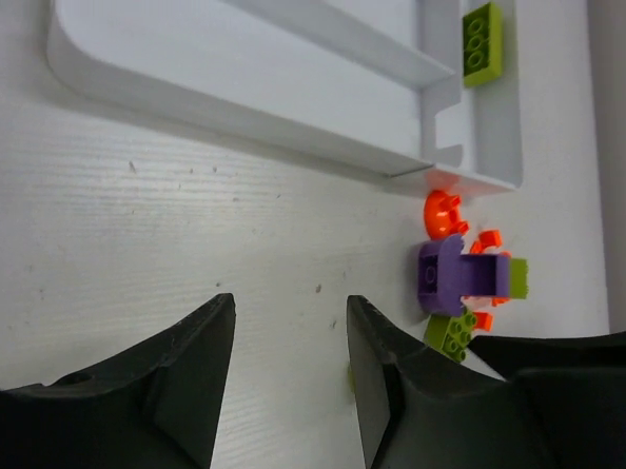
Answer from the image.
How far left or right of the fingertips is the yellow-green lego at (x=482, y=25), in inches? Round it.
I need to move sideways to line up with the yellow-green lego at (x=482, y=25), and the move is 6in to the right.
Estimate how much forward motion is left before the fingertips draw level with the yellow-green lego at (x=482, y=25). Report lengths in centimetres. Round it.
The approach-axis offset between the TCP and the yellow-green lego at (x=482, y=25) is 31cm.
